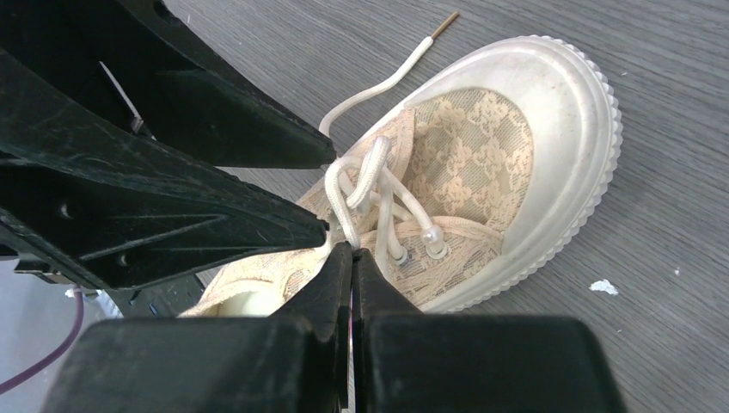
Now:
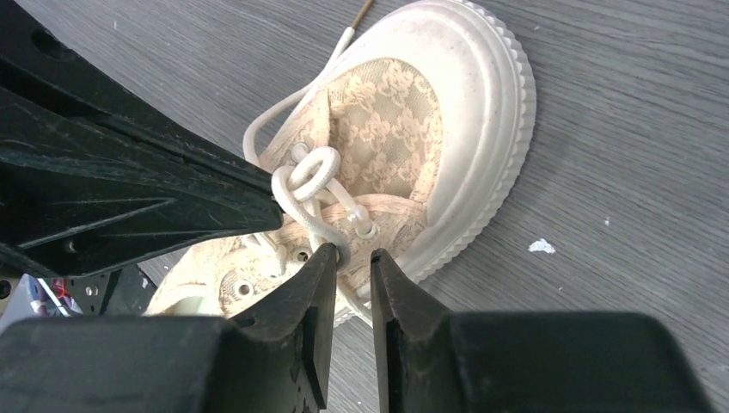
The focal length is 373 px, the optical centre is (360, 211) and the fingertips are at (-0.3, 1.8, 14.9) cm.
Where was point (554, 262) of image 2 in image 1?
[615, 304]
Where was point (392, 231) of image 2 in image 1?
[464, 255]
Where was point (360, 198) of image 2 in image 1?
[436, 218]
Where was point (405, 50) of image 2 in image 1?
[504, 83]
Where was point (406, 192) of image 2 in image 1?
[478, 217]
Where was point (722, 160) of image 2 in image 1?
out of view
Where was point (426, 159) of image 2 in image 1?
[511, 190]
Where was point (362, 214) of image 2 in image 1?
[437, 235]
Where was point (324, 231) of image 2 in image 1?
[393, 246]
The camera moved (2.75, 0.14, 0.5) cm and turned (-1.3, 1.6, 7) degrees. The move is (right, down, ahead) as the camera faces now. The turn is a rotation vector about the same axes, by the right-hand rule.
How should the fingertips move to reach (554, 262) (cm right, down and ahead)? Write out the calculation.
In image 1: (615, 304)
Lens distortion: small
Corrected for the turn = (615, 304) rotated by (1.3, -1.6, -7) degrees = (608, 263)
Shift in x = 608 - 554 = 54 px
Pixels from centre = 608 - 360 = 248 px
Depth = (focal length × move right - pixels from centre × move ahead) / shift = (373 × 2.75 - 248 × 0.5) / 54 = (1025.75 - 124) / 54 = 901.75 / 54 = 16.7 cm
Right of the camera = (x - centre x) × depth / focal length = (554 - 360) × 16.7 / 373 = 8.7 cm
Down from the camera = (y - centre y) × depth / focal length = (262 - 211) × 16.7 / 373 = 2.3 cm
From the fingertips = (right, down, depth) - fingertips = (8.7, 2.3, 16.7) - (-0.3, 1.8, 14.9) = (9.0, 0.5, 1.8) cm
Between the fingers? no
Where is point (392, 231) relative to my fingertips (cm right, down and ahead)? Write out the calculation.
In image 1: (464, 255)
Lens distortion: small
Corrected for the turn = (464, 255) rotated by (1.3, -1.6, -7) degrees = (457, 234)
Shift in x = 457 - 392 = 65 px
Pixels from centre = 457 - 360 = 97 px
Depth = (focal length × move right - pixels from centre × move ahead) / shift = (373 × 2.75 - 97 × 0.5) / 65 = (1025.75 - 48.5) / 65 = 977.25 / 65 = 15.0 cm
Right of the camera = (x - centre x) × depth / focal length = (392 - 360) × 15.0 / 373 = 1.3 cm
Down from the camera = (y - centre y) × depth / focal length = (231 - 211) × 15.0 / 373 = 0.8 cm
From the fingertips = (right, down, depth) - fingertips = (1.3, 0.8, 15.0) - (-0.3, 1.8, 14.9) = (1.6, -1.0, 0.1) cm
Between the fingers? maybe
